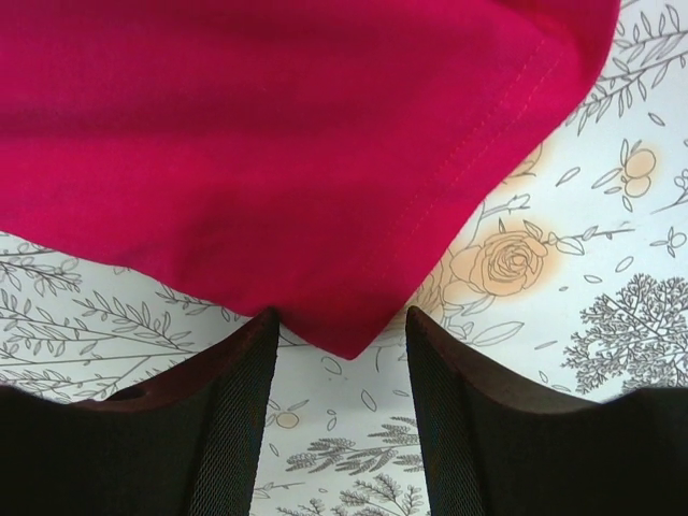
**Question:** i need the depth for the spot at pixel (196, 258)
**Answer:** 13.5cm

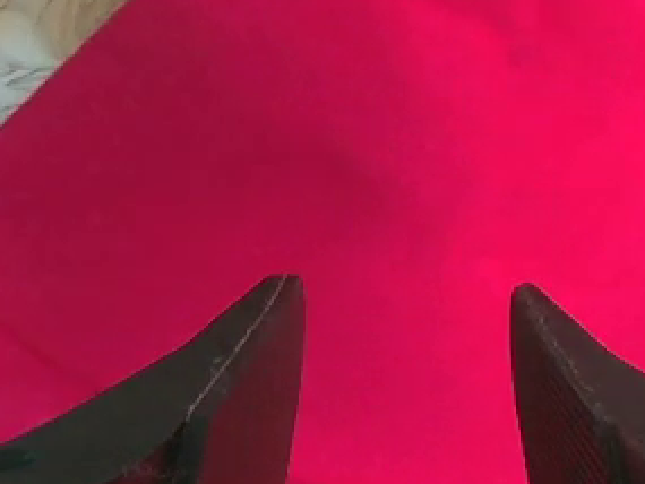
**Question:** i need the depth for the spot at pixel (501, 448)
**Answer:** 21.3cm

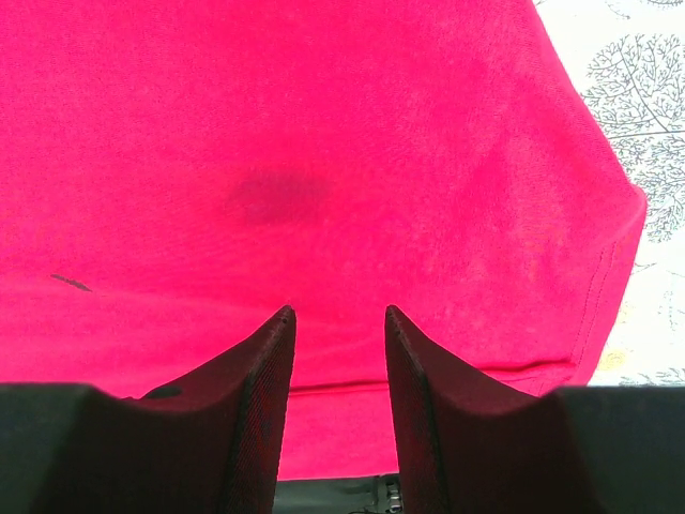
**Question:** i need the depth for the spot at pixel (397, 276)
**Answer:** 21.3cm

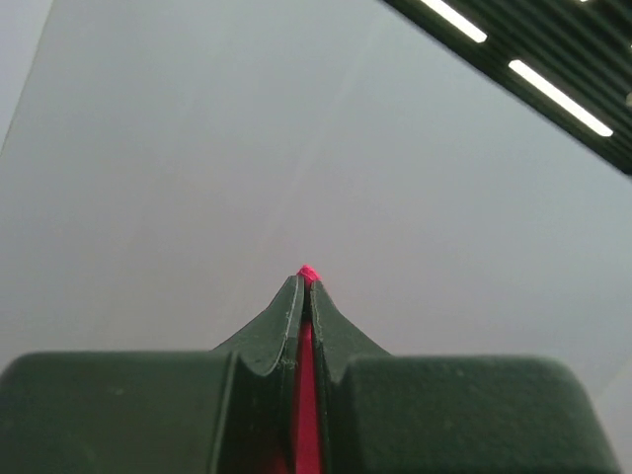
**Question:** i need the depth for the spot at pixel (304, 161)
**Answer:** 60.0cm

